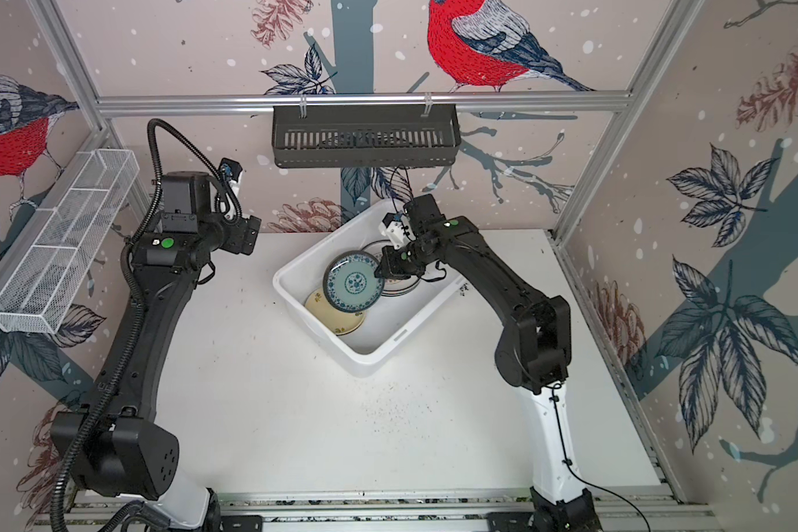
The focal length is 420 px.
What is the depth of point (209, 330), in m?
1.014
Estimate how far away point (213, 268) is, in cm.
68.9
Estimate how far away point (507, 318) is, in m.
0.594
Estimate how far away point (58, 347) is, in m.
0.853
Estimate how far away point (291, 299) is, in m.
0.917
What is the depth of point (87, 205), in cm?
87.2
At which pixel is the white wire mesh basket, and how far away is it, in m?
(43, 287), 0.725 m
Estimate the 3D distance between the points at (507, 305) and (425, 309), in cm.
28.9
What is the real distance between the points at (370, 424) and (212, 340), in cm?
42.4
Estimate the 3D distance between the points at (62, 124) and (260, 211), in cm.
51.2
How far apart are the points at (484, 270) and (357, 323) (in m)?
0.406
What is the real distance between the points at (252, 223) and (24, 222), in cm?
42.1
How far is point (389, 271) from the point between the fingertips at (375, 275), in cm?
11.4
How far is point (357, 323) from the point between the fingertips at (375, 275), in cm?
12.8
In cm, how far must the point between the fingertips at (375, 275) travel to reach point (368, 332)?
14.3
